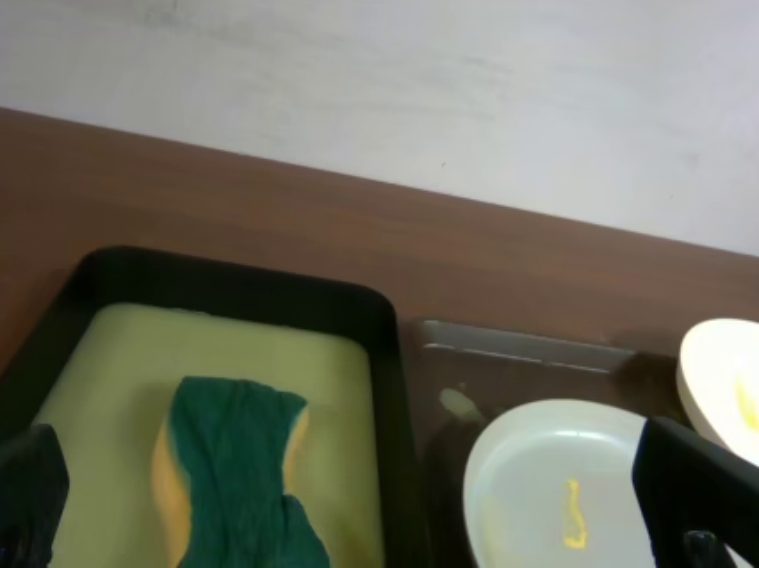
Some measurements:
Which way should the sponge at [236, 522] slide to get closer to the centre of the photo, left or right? right
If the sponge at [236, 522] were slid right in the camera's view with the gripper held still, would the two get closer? yes
